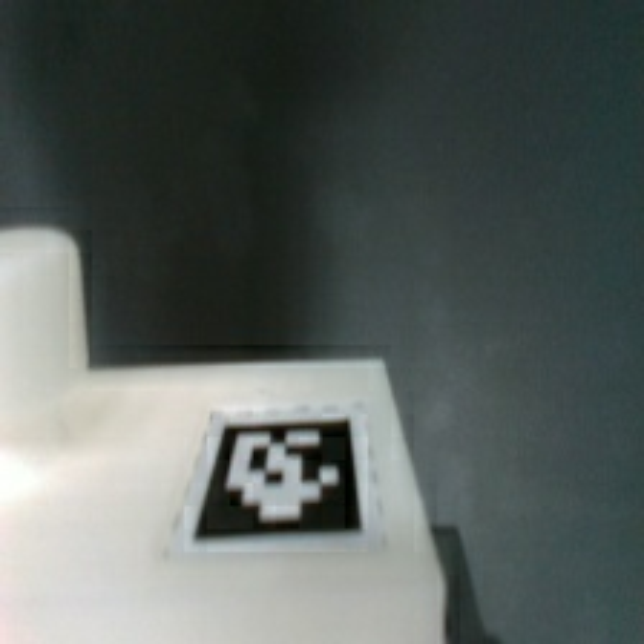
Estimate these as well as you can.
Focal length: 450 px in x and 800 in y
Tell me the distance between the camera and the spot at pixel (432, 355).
approx. 0.141 m
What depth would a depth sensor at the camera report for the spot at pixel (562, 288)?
approx. 0.138 m
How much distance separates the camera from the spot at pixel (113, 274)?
approx. 0.128 m
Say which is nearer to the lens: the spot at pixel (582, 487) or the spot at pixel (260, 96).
the spot at pixel (260, 96)
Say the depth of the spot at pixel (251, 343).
approx. 0.136 m
